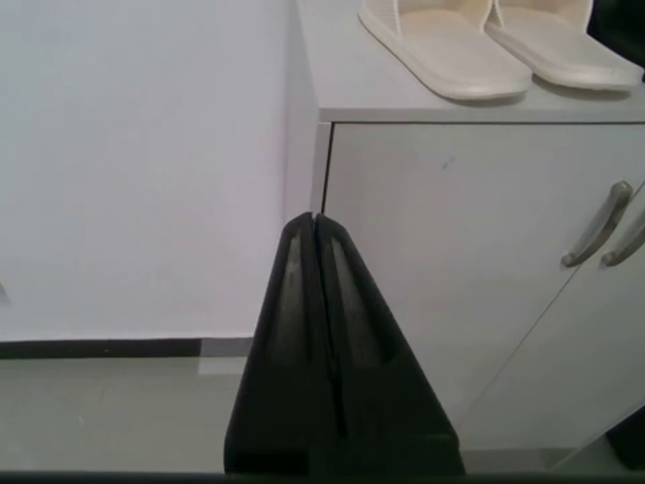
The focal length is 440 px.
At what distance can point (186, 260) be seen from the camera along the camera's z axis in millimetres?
685

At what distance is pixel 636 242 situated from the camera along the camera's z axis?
0.364 metres

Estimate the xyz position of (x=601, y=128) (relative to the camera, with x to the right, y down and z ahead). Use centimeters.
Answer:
(17.5, -7.2, 29.6)

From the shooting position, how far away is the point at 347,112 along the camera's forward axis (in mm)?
257

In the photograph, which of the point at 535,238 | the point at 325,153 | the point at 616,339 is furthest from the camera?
the point at 616,339

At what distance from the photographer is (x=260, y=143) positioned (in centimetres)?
56.2

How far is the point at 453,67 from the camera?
0.899ft

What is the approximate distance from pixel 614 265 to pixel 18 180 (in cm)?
68.1

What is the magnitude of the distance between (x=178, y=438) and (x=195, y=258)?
345 mm

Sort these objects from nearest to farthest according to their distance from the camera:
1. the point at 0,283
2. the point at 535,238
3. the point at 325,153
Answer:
1. the point at 325,153
2. the point at 535,238
3. the point at 0,283

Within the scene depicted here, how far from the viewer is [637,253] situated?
39.6cm

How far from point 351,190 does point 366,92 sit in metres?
0.063

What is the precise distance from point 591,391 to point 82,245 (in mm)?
731

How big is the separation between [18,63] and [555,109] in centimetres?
52.4

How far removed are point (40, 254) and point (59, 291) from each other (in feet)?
0.283

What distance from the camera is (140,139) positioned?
1.763 ft

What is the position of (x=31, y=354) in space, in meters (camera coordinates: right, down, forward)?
(-0.571, 0.220, 0.799)

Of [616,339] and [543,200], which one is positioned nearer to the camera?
[543,200]

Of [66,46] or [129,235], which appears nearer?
[66,46]

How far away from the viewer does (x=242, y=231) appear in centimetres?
65.8

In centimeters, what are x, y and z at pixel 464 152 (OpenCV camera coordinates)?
(8.9, -5.7, 29.2)

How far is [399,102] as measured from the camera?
26.3cm

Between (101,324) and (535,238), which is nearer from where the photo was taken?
(535,238)
